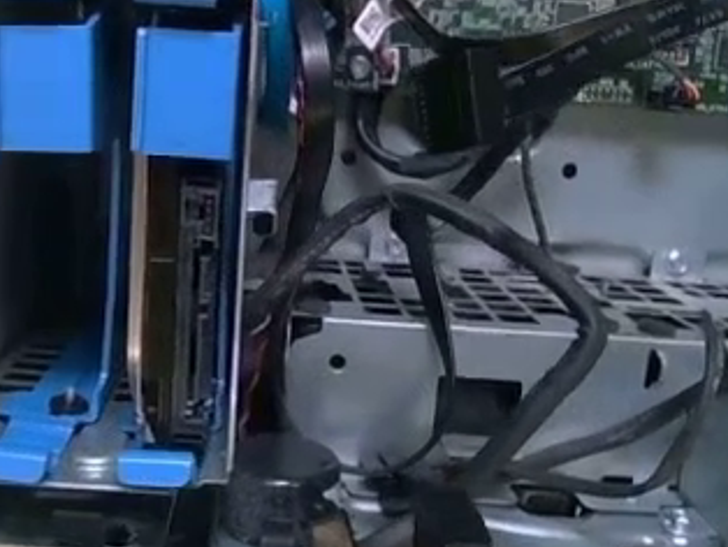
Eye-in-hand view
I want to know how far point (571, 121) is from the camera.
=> Close to 34.4 cm.
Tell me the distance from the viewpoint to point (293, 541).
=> Maybe 19.9 cm.
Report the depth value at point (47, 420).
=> I'd estimate 21.9 cm.
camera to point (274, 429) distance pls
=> Roughly 25.9 cm from the viewpoint.
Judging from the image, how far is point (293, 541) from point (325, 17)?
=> Best guess: 12.8 cm.
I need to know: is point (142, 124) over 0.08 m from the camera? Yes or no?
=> Yes.
